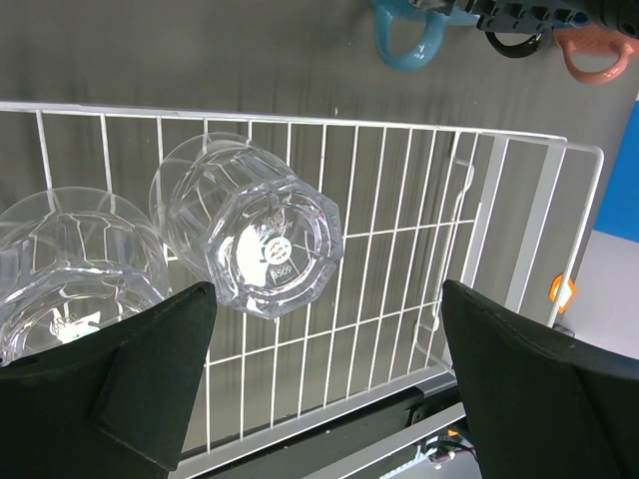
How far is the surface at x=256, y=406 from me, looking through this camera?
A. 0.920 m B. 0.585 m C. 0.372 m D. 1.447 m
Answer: C
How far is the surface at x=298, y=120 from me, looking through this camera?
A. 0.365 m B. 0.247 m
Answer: B
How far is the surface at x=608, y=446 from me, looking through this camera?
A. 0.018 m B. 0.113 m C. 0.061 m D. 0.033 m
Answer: C
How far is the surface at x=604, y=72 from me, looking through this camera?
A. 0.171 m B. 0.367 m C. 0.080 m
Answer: B
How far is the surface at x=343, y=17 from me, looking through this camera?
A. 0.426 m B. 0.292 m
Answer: B
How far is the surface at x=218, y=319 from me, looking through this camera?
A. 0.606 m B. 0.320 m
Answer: B
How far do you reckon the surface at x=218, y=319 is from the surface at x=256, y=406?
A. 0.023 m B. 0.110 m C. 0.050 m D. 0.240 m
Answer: B
